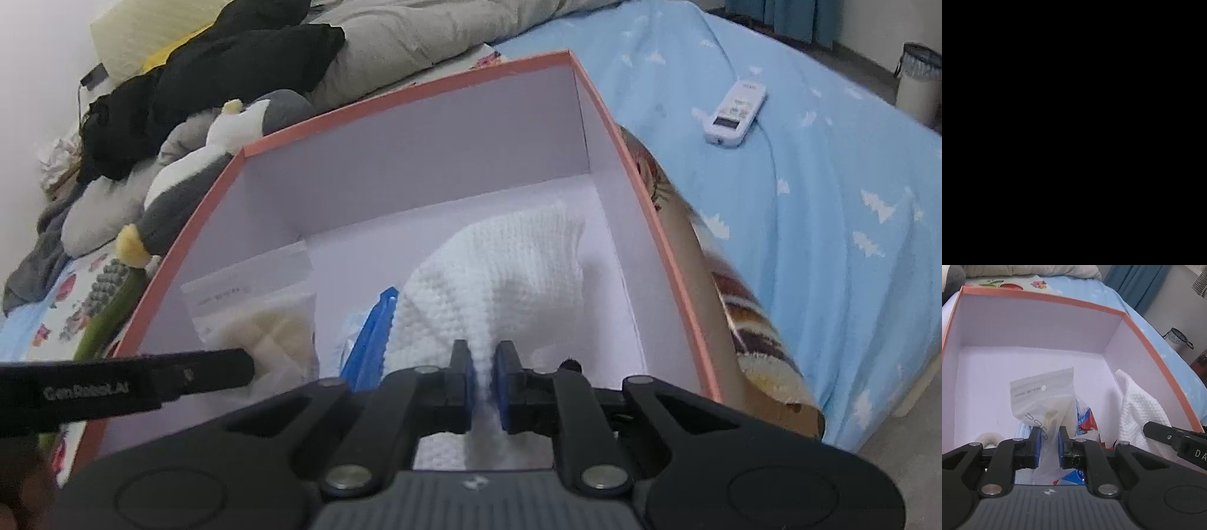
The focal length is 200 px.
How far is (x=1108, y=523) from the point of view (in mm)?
46

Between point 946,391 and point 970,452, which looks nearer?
point 970,452

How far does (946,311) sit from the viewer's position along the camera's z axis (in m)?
0.261

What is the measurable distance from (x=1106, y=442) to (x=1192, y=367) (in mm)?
1480

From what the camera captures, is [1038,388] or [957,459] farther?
[1038,388]

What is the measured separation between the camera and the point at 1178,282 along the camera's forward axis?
1.642 metres

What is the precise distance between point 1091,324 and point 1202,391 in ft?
1.630

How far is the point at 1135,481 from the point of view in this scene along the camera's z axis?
0.068 metres

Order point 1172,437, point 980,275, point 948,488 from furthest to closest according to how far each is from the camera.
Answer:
point 980,275, point 1172,437, point 948,488

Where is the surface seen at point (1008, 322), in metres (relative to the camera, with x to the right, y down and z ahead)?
(-0.104, -0.119, 0.286)

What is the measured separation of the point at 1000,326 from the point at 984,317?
31 millimetres

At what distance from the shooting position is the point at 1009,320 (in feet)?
0.930

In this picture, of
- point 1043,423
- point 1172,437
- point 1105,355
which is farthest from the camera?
point 1105,355

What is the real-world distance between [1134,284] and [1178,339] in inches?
30.07

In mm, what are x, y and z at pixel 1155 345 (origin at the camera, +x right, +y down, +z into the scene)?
(272, -168, 602)

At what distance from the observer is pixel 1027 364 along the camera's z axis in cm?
32.6

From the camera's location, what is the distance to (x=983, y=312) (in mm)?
253

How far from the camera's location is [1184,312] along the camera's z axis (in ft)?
5.711

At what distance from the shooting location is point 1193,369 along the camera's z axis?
1.388 metres

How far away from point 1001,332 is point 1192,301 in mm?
2111

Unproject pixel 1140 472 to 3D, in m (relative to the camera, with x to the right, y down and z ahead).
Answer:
(0.026, 0.029, 0.070)

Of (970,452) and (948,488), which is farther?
(970,452)

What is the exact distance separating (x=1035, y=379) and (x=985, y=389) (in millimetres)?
147
